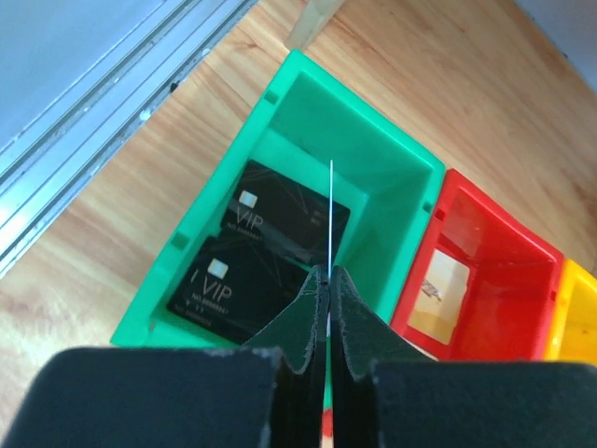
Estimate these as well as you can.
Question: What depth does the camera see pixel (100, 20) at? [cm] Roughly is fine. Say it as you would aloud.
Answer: twenty-five centimetres

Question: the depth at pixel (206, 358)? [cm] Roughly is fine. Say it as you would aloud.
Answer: three centimetres

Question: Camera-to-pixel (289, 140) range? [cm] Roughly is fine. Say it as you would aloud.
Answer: thirty centimetres

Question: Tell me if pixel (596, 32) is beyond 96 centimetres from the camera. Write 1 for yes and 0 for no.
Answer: 0

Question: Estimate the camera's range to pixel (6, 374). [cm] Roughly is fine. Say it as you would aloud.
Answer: twenty-two centimetres

